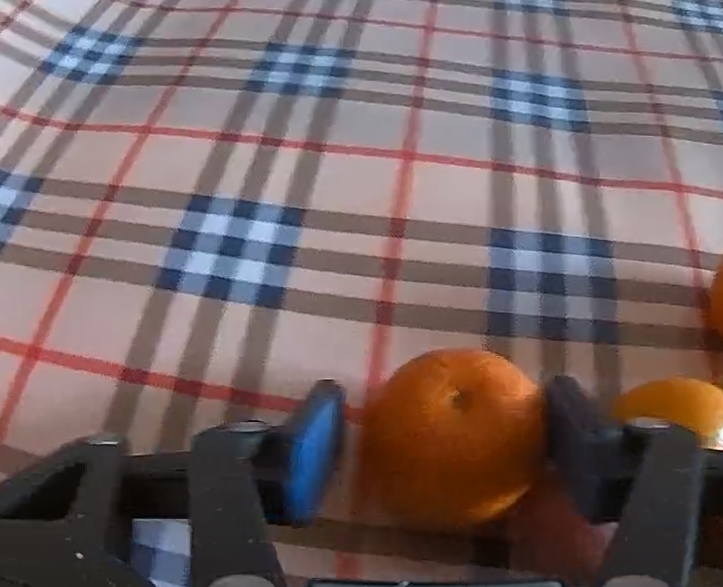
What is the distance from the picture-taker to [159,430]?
16.8 cm

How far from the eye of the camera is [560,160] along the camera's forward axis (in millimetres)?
234

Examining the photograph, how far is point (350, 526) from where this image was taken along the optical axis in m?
0.154

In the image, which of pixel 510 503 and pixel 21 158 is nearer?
pixel 510 503

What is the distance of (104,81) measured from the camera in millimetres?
263

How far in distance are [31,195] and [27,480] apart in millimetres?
161

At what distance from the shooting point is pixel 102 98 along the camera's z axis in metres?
0.255

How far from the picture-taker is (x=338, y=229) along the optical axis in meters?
0.212

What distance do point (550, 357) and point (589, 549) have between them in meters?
0.067

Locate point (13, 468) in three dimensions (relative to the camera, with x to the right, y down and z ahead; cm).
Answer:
(-9.2, 4.7, 15.7)

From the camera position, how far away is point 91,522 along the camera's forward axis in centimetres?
7.6

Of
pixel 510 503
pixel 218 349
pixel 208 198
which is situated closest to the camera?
pixel 510 503

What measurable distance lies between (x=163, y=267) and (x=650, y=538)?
6.51 inches

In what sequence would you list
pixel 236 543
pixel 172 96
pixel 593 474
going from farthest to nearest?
pixel 172 96 > pixel 593 474 > pixel 236 543

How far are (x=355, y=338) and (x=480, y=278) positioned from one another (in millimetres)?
43

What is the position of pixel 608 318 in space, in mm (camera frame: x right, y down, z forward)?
(72, 8, 190)

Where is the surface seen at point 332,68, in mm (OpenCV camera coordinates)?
(-13, -92, 268)

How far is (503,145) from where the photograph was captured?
0.782 ft

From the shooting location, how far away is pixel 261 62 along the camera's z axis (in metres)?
0.269

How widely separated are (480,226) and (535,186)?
2.9 centimetres

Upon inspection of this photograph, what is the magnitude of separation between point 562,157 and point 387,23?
116 mm

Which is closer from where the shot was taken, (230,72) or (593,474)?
(593,474)

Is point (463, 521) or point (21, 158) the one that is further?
point (21, 158)
